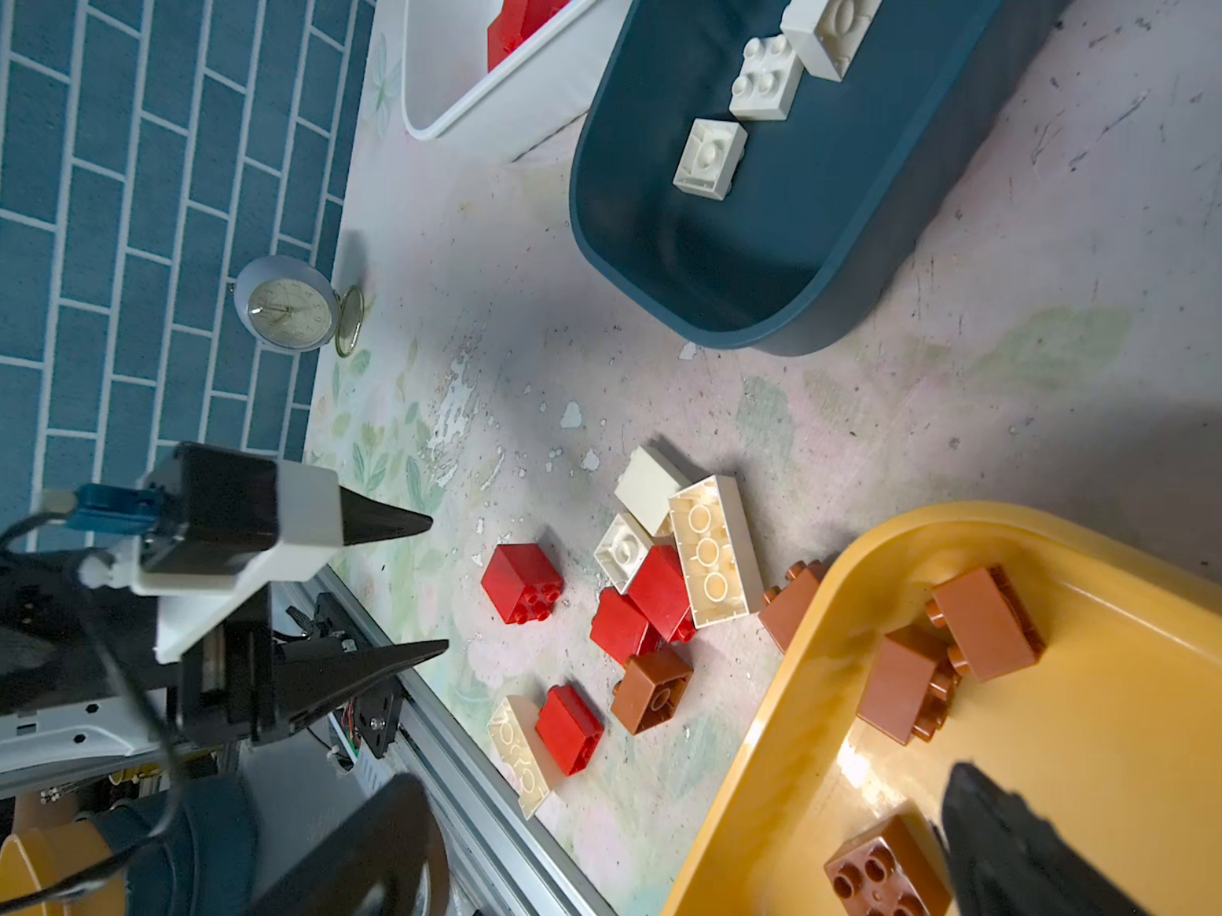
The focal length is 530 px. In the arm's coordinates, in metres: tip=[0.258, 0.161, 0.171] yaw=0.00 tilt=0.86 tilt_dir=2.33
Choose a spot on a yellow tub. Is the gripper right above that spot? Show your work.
Yellow tub: at (1209, 744)
Going straight down, the gripper lands at: (884, 674)
Error right in the picture ≈ 0.087 m
Error up in the picture ≈ -0.014 m
Picture right, in the arm's axes = (cos(yaw), sin(yaw)) = (cos(0.00), sin(0.00)) = (1.000, 0.000)
Picture up, in the arm's axes = (-sin(yaw), cos(yaw)) = (0.000, 1.000)
Move = error right · picture right + error up · picture up = 0.087 · (1.000, 0.000) + (-0.014) · (0.000, 1.000) = (0.087, -0.014) m
Goal = tip + move = (0.258, 0.161) + (0.087, -0.014) = (0.345, 0.147) m
Distance to move = √(0.087² + (-0.014)²) = 0.088 m
Lined up (within 0.02 m)? 0.088 ≥ 0.02, so no
